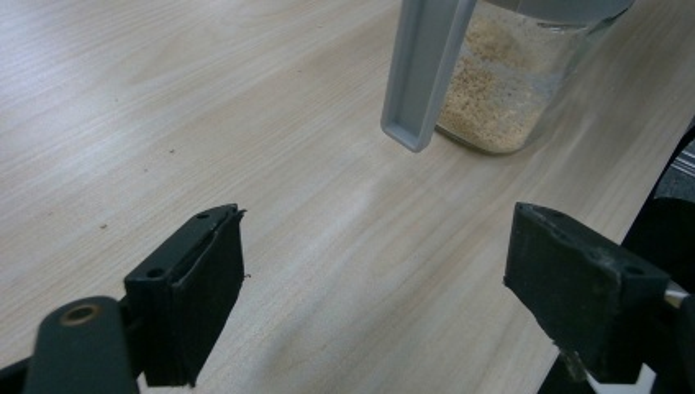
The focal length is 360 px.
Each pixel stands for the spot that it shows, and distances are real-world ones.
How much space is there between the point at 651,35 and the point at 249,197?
29.2 centimetres

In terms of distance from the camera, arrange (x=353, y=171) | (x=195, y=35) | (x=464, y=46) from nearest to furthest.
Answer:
(x=464, y=46)
(x=353, y=171)
(x=195, y=35)

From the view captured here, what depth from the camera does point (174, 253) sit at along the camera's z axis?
0.072 metres

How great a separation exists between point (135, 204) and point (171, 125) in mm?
50

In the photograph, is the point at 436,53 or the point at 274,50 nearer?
the point at 436,53

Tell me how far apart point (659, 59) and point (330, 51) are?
21.3 cm

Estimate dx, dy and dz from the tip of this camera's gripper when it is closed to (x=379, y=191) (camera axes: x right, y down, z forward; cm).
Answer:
(0.5, -1.0, 5.1)

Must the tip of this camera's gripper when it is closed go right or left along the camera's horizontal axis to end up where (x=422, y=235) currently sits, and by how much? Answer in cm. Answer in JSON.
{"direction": "right", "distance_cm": 2.2}

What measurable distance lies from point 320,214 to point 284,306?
0.043m

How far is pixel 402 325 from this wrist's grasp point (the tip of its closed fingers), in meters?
0.044

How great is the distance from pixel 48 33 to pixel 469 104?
27.1 cm

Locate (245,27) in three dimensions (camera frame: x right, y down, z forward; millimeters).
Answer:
(-70, -116, 242)

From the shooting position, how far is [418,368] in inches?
4.80

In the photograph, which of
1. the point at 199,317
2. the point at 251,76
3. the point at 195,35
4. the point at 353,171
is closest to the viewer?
the point at 199,317

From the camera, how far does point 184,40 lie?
0.759 feet

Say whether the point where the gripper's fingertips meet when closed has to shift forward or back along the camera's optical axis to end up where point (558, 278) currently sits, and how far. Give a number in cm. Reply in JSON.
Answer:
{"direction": "back", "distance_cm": 3.8}

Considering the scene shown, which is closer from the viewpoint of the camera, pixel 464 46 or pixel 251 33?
pixel 464 46

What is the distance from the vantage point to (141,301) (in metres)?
0.064

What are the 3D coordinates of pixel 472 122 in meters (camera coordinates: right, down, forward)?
(0.058, -0.035, 0.164)

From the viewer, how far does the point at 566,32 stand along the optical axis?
120mm

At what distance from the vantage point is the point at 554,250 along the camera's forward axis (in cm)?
7.5

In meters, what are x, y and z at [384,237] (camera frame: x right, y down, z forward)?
(0.016, 0.017, 0.151)

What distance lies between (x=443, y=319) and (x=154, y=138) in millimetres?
162

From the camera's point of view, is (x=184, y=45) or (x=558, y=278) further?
(x=184, y=45)

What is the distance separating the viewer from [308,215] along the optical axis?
0.157 m

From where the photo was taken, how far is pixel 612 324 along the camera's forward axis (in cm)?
6.2

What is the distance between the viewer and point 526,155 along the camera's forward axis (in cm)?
17.9
